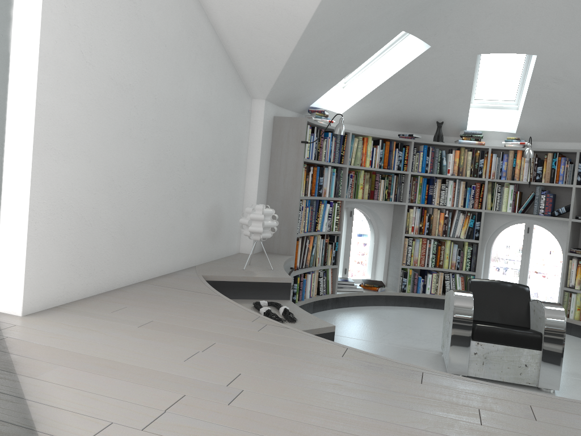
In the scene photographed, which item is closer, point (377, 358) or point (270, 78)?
point (377, 358)

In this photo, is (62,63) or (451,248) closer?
(62,63)

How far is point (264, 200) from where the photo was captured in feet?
16.4

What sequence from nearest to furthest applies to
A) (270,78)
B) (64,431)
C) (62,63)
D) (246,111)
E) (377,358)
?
(64,431) → (377,358) → (62,63) → (270,78) → (246,111)

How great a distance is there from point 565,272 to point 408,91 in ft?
8.80

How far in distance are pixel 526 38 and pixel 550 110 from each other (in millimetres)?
1059

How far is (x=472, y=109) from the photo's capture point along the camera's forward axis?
630cm

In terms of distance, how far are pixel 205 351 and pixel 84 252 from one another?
1.04m

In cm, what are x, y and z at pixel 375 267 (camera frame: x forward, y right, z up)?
(664, 113, -85)

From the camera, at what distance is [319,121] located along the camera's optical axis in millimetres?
5404

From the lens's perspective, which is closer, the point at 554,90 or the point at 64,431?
the point at 64,431

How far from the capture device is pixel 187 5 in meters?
3.50

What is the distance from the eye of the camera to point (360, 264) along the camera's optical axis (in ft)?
87.7

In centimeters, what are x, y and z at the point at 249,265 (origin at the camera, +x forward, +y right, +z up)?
(420, -34, -53)

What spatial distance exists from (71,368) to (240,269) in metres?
2.22

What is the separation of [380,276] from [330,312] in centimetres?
120

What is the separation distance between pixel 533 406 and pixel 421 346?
2937 millimetres

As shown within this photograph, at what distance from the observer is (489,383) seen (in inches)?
80.4

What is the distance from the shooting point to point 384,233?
256 inches

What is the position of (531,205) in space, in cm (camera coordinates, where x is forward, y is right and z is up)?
(607, 291, -3)

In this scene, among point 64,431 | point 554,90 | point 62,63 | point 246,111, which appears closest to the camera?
point 64,431

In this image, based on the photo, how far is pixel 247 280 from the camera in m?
3.76

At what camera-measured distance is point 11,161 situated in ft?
7.75
